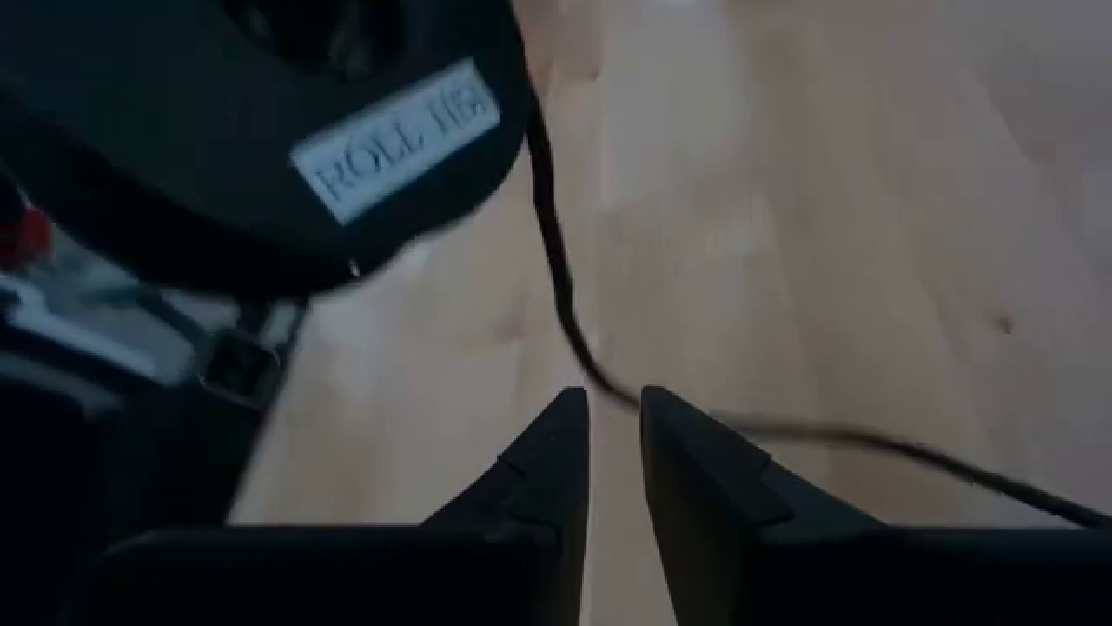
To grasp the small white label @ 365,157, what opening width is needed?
1.2 centimetres.
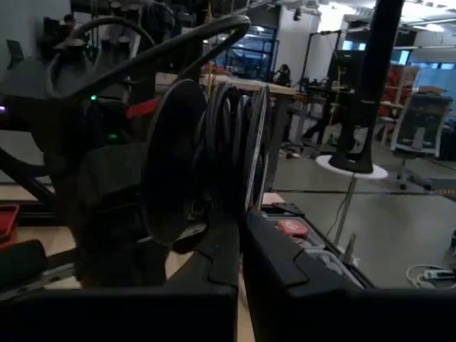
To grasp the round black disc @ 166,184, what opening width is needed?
1.9 centimetres.
